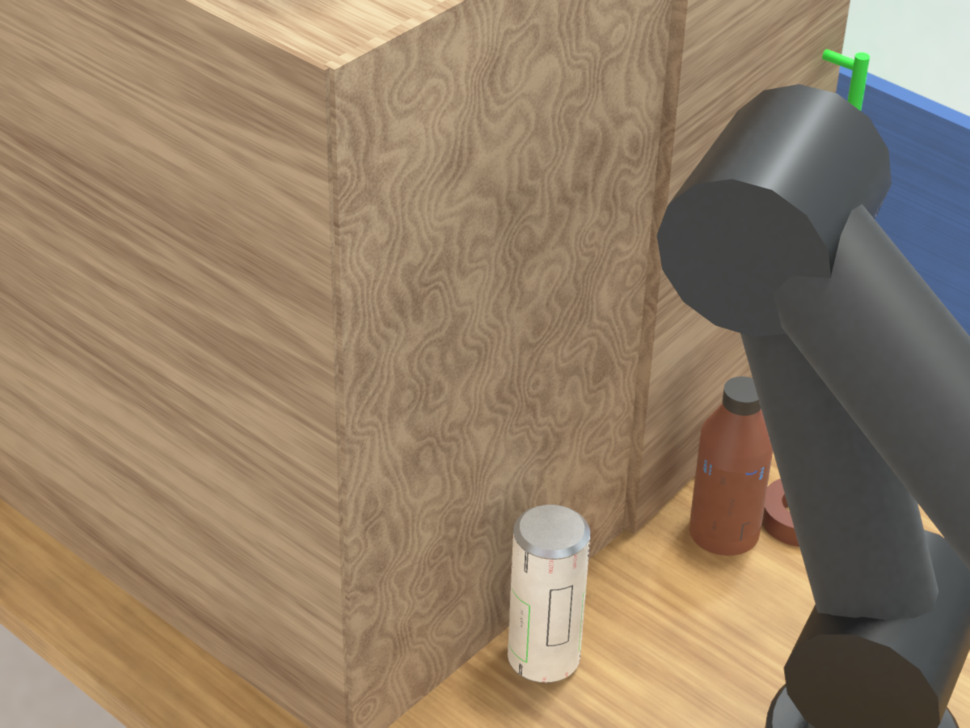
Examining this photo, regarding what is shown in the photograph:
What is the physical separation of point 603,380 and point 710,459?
12.5 centimetres

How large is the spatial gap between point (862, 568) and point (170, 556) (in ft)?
1.627

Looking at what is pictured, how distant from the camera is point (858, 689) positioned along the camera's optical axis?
4.091 ft

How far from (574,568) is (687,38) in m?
0.366

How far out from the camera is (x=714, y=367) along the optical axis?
153.0cm

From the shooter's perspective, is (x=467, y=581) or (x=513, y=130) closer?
(x=513, y=130)

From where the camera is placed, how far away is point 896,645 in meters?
1.216

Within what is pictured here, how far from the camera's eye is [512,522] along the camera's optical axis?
4.570ft

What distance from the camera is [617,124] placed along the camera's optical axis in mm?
1262

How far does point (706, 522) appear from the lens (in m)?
1.513

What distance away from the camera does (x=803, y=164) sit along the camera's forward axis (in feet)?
3.552

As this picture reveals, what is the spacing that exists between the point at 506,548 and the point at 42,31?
48.8 cm

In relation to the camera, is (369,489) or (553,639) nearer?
(369,489)

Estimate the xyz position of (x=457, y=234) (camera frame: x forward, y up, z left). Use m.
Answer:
(1.176, 0.077, 0.016)

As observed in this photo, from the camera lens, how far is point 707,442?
4.832 ft

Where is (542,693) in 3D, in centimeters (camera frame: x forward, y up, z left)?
(141.3, -23.7, -4.2)

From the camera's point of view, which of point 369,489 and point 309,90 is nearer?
point 309,90

